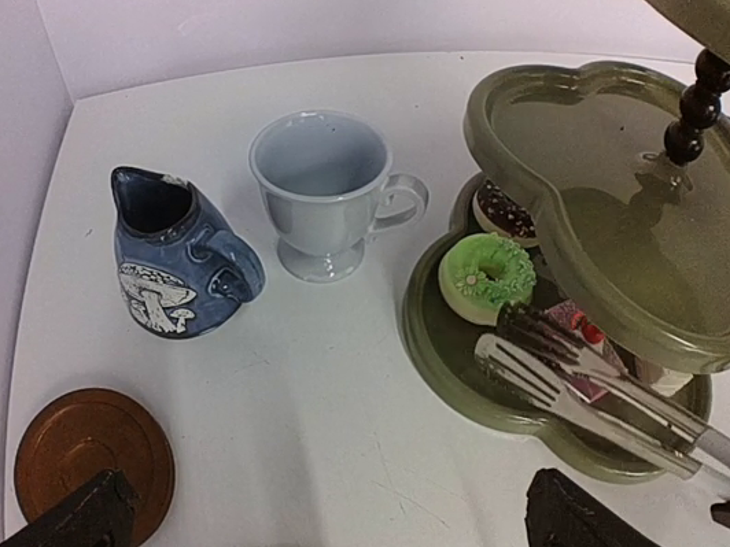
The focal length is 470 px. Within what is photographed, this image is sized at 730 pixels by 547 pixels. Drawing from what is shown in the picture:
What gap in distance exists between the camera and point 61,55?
0.420 meters

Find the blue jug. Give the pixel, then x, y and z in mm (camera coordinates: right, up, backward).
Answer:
(174,259), at (-109, 8, -254)

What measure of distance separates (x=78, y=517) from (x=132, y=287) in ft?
0.732

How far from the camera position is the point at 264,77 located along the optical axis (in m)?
0.489

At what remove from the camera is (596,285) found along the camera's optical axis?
175 mm

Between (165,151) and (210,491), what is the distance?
31.2 cm

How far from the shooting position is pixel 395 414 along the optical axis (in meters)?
0.280

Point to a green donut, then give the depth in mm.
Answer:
[489, 276], 310 mm

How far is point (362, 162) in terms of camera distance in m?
0.303

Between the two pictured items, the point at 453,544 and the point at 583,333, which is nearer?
the point at 453,544

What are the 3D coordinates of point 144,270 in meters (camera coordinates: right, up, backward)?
(-0.129, 0.001, -0.255)

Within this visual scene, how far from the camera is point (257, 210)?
0.370 meters

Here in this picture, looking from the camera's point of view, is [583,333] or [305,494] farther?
[583,333]

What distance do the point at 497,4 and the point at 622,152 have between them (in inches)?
15.90

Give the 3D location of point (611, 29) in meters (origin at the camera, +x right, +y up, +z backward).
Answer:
(0.392, 0.376, -0.595)

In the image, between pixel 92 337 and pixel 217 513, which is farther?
pixel 92 337

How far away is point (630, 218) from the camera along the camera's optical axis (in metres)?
0.208

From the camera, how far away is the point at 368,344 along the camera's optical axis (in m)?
0.307

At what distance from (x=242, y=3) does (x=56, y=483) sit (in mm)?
495

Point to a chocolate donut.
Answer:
(507,209)
